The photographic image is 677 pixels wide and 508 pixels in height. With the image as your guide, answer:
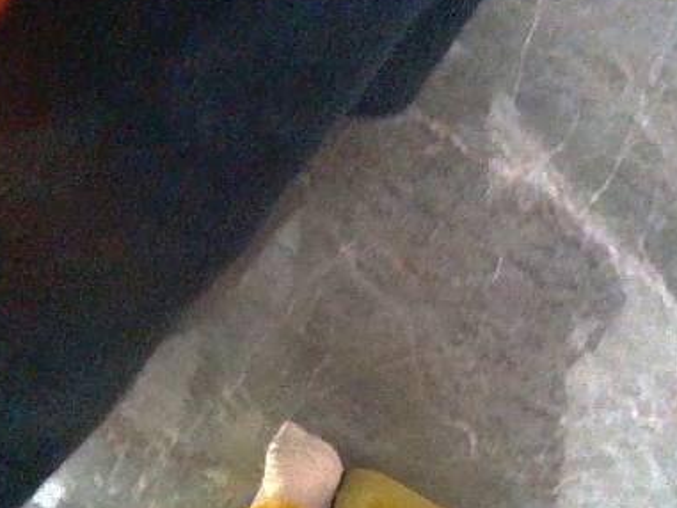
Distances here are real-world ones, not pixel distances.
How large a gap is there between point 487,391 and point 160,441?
4.6 centimetres

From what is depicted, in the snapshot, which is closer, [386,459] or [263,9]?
[263,9]

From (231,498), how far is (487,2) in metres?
0.075

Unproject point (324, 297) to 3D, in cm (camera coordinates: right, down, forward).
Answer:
(-0.2, 0.6, 9.4)

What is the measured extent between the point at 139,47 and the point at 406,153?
5.0 centimetres

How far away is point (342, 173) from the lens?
0.091 meters

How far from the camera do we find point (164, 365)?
9.6 centimetres

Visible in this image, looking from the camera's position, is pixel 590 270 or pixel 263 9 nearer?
pixel 263 9

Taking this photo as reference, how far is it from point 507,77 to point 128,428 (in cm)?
7.0

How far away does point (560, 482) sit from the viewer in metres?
0.096

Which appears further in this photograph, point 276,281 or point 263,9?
point 276,281

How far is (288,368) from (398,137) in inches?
1.35

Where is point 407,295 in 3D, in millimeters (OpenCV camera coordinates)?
(9, 6, 93)

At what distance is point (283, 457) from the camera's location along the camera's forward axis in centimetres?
9.4

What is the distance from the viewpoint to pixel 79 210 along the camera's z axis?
0.050 m

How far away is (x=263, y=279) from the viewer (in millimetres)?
94

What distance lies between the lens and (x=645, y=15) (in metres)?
0.087

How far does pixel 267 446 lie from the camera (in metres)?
0.098

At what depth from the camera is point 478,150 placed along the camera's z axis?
0.295 feet

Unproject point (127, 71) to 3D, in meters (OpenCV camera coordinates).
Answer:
(-0.014, -0.012, 0.047)
